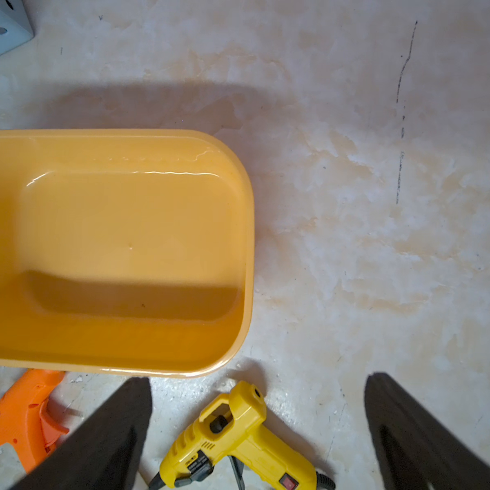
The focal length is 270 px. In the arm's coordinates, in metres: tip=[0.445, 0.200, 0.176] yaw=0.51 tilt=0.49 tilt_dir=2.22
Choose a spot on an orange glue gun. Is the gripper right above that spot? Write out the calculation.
Orange glue gun: at (19, 422)
Spot straight below the gripper: (267, 302)
Offset right in the picture ≈ -0.236 m
Offset up in the picture ≈ -0.109 m
Picture right, in the arm's axes = (cos(yaw), sin(yaw)) = (cos(0.51), sin(0.51)) = (0.873, 0.488)
Picture up, in the arm's axes = (-sin(yaw), cos(yaw)) = (-0.488, 0.873)
Move = offset right * picture right + offset up * picture up = -0.236 * (0.873, 0.488) + (-0.109) * (-0.488, 0.873) = (-0.153, -0.210) m
New position = tip + move = (0.445, 0.200) + (-0.153, -0.210) = (0.292, -0.010) m
Length of the move = sqrt((-0.153)^2 + (-0.210)^2) = 0.260 m
Lined up (within 0.02 m)? 0.260 >= 0.02, so no
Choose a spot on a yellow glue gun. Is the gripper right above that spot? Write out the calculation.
Yellow glue gun: at (228, 431)
Spot straight below the gripper: (267, 302)
Offset right in the picture ≈ -0.033 m
Offset up in the picture ≈ -0.101 m
Picture right, in the arm's axes = (cos(yaw), sin(yaw)) = (cos(0.51), sin(0.51)) = (0.873, 0.488)
Picture up, in the arm's axes = (-sin(yaw), cos(yaw)) = (-0.488, 0.873)
Move = offset right * picture right + offset up * picture up = -0.033 * (0.873, 0.488) + (-0.101) * (-0.488, 0.873) = (0.020, -0.104) m
New position = tip + move = (0.445, 0.200) + (0.020, -0.104) = (0.465, 0.096) m
Length of the move = sqrt(0.020^2 + (-0.104)^2) = 0.106 m
Lined up (within 0.02 m)? 0.106 >= 0.02, so no
